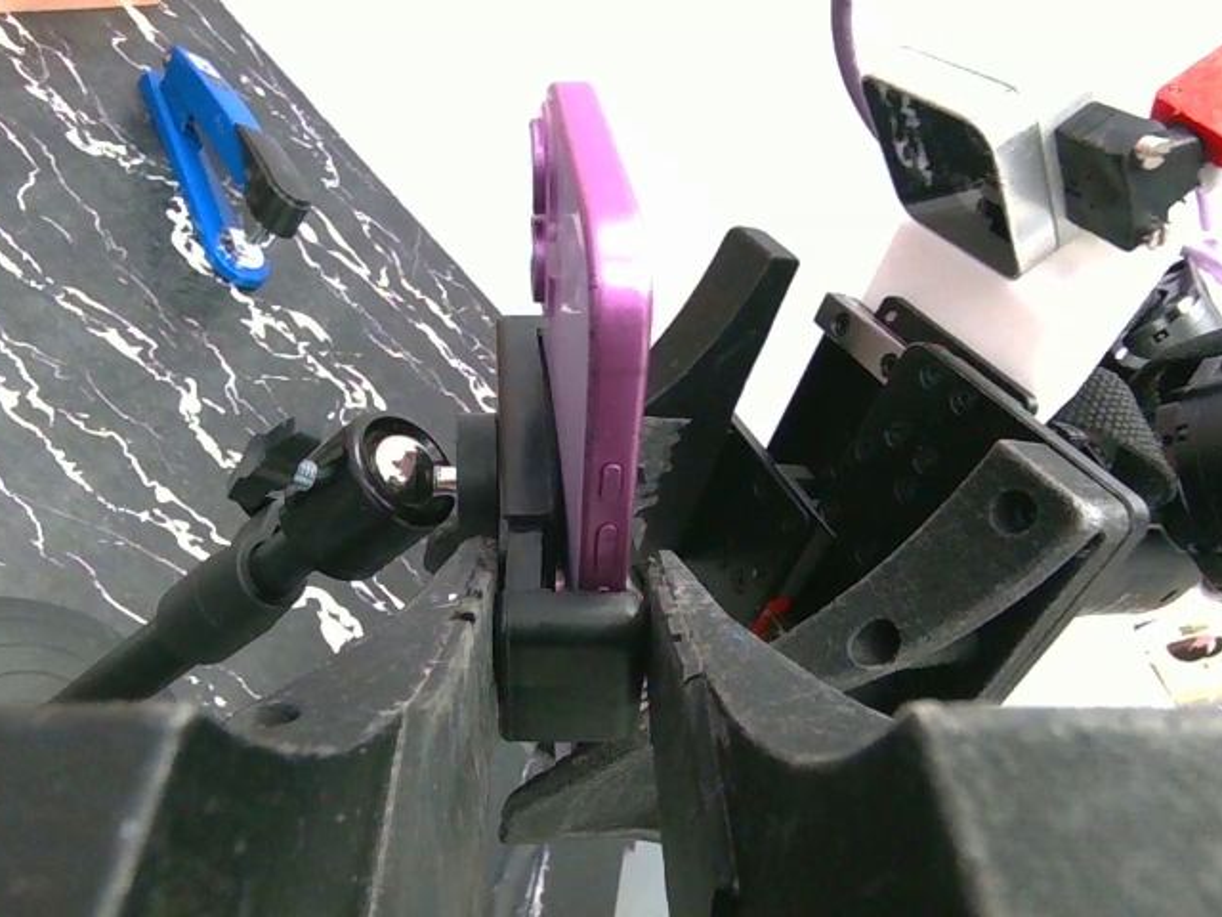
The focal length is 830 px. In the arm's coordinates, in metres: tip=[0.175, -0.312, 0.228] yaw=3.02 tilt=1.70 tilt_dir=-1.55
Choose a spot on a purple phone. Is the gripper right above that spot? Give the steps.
Purple phone: at (592, 276)
Going straight down, the gripper lands at: (21, 905)
Gap right in the picture ≈ -0.045 m, ignoring height (the point only appears right of the landing spot because of the viewpoint)
Gap up in the picture ≈ -0.014 m, ignoring height (the point only appears above the landing spot because of the viewpoint)
Picture right, in the arm's axes = (cos(yaw), sin(yaw)) = (cos(3.02), sin(3.02)) = (-0.993, 0.121)
Picture up, in the arm's axes = (-sin(yaw), cos(yaw)) = (-0.121, -0.993)
Move = gap right × picture right + gap up × picture up = -0.045 × (-0.993, 0.121) + (-0.014) × (-0.121, -0.993) = (0.046, 0.008) m
Goal = tip + move = (0.175, -0.312) + (0.046, 0.008) = (0.221, -0.304) m
Length of the move = √(0.046² + 0.008²) = 0.047 m
Lined up (within 0.02 m)? 0.047 ≥ 0.02, so no
